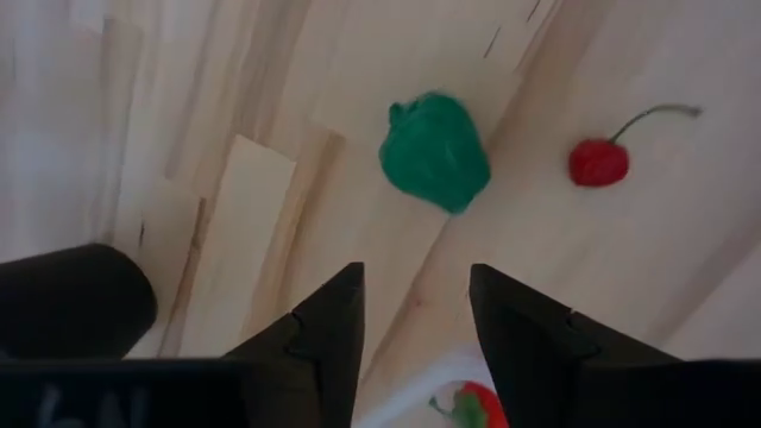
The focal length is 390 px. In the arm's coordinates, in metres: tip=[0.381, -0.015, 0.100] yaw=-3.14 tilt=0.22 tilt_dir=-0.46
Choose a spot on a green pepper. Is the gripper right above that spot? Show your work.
Green pepper: at (434, 151)
Going straight down, the gripper lands at: (438, 214)
Gap right in the image ≈ -0.002 m
Gap up in the image ≈ 0.032 m
Image right, in the arm's axes = (cos(yaw), sin(yaw)) = (cos(-3.14), sin(-3.14)) = (-1.000, -0.002)
Image up, in the arm's axes = (-sin(yaw), cos(yaw)) = (0.002, -1.000)
Move = gap right × image right + gap up × image up = -0.002 × (-1.000, -0.002) + 0.032 × (0.002, -1.000) = (0.002, -0.032) m
Goal = tip + move = (0.381, -0.015) + (0.002, -0.032) = (0.383, -0.047) m
Length of the move = √(0.002² + (-0.032)²) = 0.032 m
Lined up (within 0.02 m)? 0.032 ≥ 0.02, so no
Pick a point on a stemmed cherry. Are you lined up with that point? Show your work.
Stemmed cherry: at (599, 161)
Going straight down, the gripper lands at: (438, 214)
Gap right in the image ≈ 0.073 m
Gap up in the image ≈ 0.027 m
Image right, in the arm's axes = (cos(yaw), sin(yaw)) = (cos(-3.14), sin(-3.14)) = (-1.000, -0.002)
Image up, in the arm's axes = (-sin(yaw), cos(yaw)) = (0.002, -1.000)
Move = gap right × image right + gap up × image up = 0.073 × (-1.000, -0.002) + 0.027 × (0.002, -1.000) = (-0.073, -0.027) m
Goal = tip + move = (0.381, -0.015) + (-0.073, -0.027) = (0.308, -0.042) m
Length of the move = √((-0.073)² + (-0.027)²) = 0.078 m
Lined up (within 0.02 m)? 0.078 ≥ 0.02, so no
